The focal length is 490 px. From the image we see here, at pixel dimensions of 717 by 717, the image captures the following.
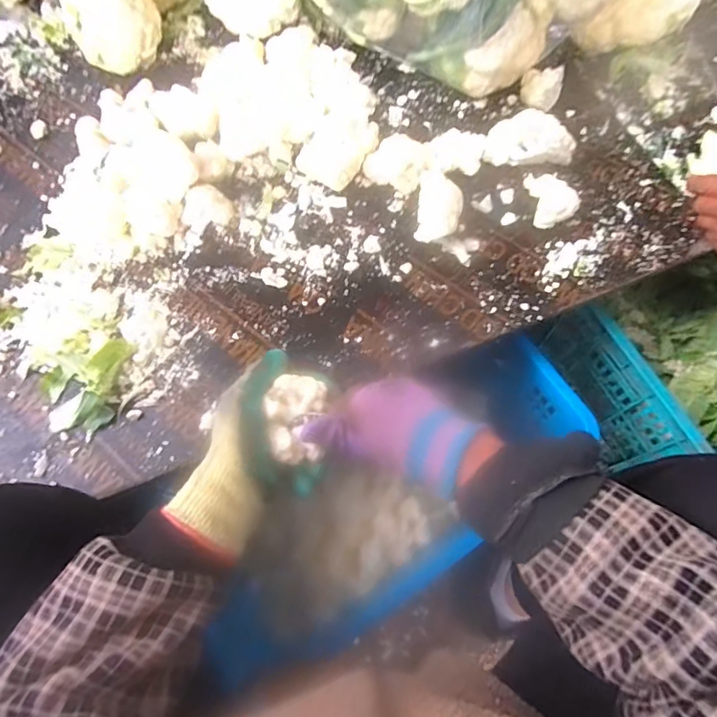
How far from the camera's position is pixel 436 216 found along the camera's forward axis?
0.60m

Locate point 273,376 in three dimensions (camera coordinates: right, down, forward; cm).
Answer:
(-7.3, 1.6, 43.1)

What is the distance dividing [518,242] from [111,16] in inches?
24.42

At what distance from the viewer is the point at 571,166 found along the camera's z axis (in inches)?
26.06

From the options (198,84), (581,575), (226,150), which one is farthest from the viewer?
(198,84)

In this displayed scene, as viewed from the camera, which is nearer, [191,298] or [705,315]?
[191,298]

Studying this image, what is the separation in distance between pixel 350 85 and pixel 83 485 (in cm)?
59.5

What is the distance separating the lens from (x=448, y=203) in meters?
0.60

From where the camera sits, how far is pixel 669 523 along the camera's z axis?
33.0 cm

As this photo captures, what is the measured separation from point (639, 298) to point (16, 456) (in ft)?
3.25

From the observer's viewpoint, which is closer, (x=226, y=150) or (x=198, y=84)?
(x=226, y=150)

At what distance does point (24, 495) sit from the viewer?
0.46m

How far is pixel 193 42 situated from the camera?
76.9 cm

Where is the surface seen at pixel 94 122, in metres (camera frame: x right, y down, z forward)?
(-0.352, -0.314, 0.662)

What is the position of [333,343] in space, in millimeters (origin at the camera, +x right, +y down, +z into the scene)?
(-28, -17, 568)

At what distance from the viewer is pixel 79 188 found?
0.67 meters

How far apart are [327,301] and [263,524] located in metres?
0.35

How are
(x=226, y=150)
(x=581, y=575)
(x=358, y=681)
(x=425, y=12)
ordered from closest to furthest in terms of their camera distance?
(x=358, y=681) < (x=581, y=575) < (x=425, y=12) < (x=226, y=150)

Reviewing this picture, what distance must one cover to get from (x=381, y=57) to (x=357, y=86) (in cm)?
11.9

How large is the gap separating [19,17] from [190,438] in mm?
769

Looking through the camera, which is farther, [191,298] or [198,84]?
[198,84]

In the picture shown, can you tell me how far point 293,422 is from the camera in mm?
421

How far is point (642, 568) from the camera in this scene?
31.0 cm
